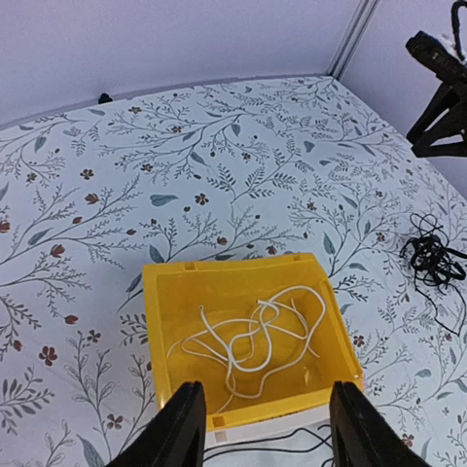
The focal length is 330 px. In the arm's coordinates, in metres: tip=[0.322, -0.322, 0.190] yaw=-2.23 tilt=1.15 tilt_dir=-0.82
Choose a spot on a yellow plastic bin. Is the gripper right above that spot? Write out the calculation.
Yellow plastic bin: at (228, 287)
Going straight down, the gripper lands at: (210, 423)
Gap right in the image ≈ 0.010 m
Gap up in the image ≈ 0.109 m
Image right, in the arm's axes = (cos(yaw), sin(yaw)) = (cos(-2.23), sin(-2.23)) = (-0.612, -0.790)
Image up, in the arm's axes = (-sin(yaw), cos(yaw)) = (0.790, -0.612)
Move = gap right × image right + gap up × image up = 0.010 × (-0.612, -0.790) + 0.109 × (0.790, -0.612) = (0.080, -0.075) m
New position = tip + move = (0.322, -0.322) + (0.080, -0.075) = (0.402, -0.397) m
Length of the move = √(0.080² + (-0.075)²) = 0.110 m
Lined up (within 0.02 m)? 0.110 ≥ 0.02, so no
